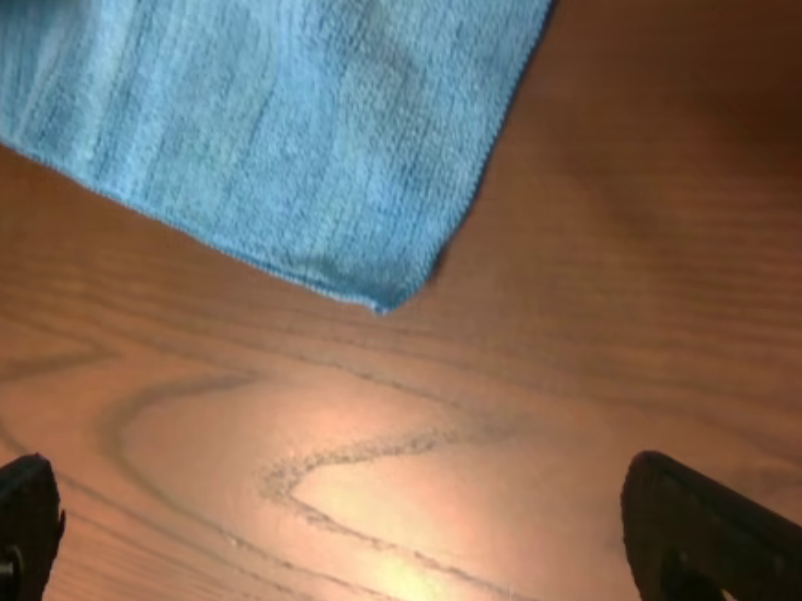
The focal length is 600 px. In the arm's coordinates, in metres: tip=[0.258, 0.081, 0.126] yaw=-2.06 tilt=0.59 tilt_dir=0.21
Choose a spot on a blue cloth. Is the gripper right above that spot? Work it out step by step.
Blue cloth: pixel (265, 94)
Spot straight below the gripper: (479, 381)
Error right in the image ≈ -0.090 m
Error up in the image ≈ 0.118 m
Image right, in the arm's axes = (cos(yaw), sin(yaw)) = (cos(-2.06), sin(-2.06)) = (-0.470, -0.883)
Image up, in the arm's axes = (-sin(yaw), cos(yaw)) = (0.883, -0.470)
Move = error right × image right + error up × image up = -0.090 × (-0.470, -0.883) + 0.118 × (0.883, -0.470) = (0.146, 0.024) m
Goal = tip + move = (0.258, 0.081) + (0.146, 0.024) = (0.404, 0.105) m
Length of the move = √(0.146² + 0.024²) = 0.148 m
Lined up (within 0.02 m)? 0.148 ≥ 0.02, so no
